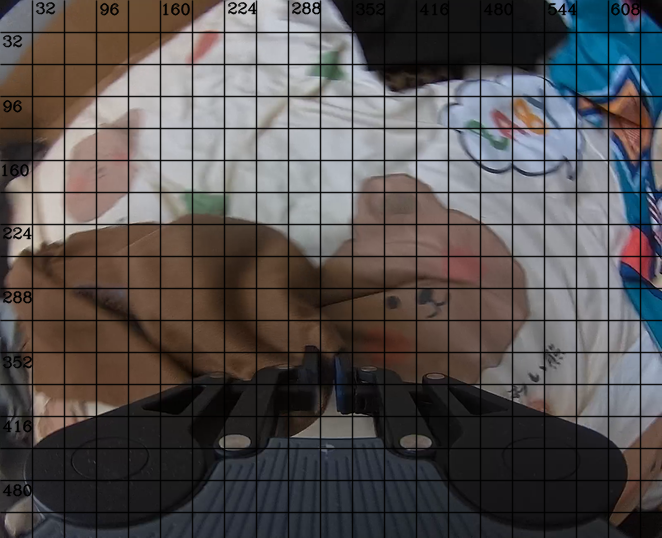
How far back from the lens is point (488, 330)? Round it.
23 cm.

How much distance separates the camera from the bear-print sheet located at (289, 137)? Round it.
28 cm.

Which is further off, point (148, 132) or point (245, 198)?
Point (148, 132).

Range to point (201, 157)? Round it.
30 cm.

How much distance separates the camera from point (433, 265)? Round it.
24 cm.

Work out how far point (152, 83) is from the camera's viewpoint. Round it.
34 cm.

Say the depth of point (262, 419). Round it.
6 cm.

